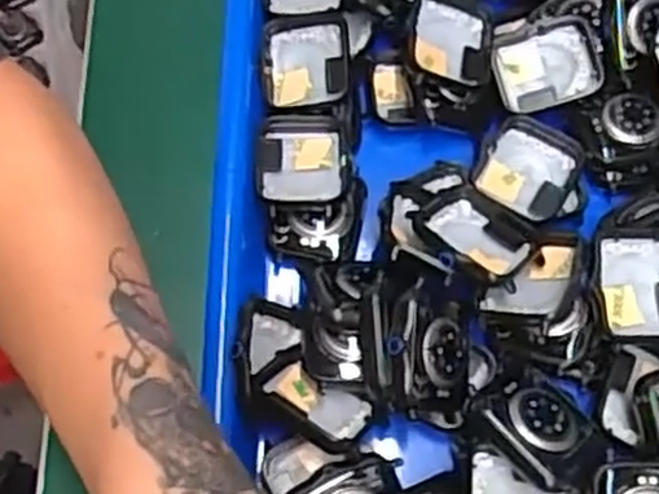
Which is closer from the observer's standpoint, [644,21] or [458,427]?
[458,427]

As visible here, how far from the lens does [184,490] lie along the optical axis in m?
0.23

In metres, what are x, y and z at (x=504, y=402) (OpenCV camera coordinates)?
(0.062, 0.055, 0.310)

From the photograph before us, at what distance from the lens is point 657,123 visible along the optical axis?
1.180 feet

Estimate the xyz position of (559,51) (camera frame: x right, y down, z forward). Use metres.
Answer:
(0.098, -0.084, 0.374)

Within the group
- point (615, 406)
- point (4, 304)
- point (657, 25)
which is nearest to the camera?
point (4, 304)

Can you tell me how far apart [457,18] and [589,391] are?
0.541 ft

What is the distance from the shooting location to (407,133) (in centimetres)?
38.1

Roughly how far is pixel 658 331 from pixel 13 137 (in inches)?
9.75

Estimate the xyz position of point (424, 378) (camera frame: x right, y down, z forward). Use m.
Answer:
(0.033, 0.046, 0.304)

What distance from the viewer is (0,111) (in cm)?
32.0

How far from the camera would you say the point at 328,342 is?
12.49 inches

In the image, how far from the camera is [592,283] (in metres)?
0.32

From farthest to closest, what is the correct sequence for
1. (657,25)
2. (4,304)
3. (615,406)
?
(657,25) → (615,406) → (4,304)

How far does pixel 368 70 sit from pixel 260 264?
0.332ft

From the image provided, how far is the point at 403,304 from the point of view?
1.011ft

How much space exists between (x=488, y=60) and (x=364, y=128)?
0.06 metres

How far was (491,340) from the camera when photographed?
32.8 cm

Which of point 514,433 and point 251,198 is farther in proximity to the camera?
point 251,198

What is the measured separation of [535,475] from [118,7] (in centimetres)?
33.4

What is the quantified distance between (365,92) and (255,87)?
0.167 ft

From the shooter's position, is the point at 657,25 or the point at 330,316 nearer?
the point at 330,316

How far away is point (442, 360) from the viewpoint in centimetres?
30.8
